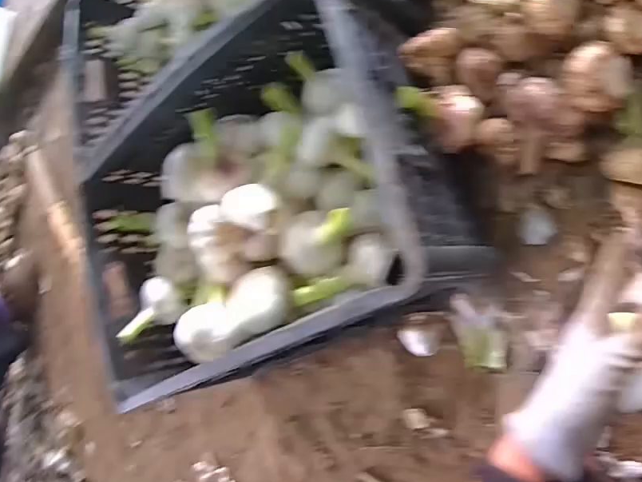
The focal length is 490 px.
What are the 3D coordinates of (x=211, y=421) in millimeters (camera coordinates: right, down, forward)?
(-196, 281, 758)

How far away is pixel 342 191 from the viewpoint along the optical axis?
0.52 metres

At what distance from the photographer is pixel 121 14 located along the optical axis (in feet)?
2.18

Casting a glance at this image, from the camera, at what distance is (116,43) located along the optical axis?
0.66m

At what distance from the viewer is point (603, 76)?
0.33m

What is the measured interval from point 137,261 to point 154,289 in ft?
0.19

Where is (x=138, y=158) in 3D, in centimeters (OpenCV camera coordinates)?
(-23.6, -9.9, 58.2)

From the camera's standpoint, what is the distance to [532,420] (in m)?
0.26

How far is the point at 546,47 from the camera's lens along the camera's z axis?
0.37m

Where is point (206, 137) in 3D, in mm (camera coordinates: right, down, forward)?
(-128, -107, 511)

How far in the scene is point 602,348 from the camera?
0.24m

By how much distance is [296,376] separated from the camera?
2.135 feet

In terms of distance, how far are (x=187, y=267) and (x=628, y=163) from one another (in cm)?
50.0

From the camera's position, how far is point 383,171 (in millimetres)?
326
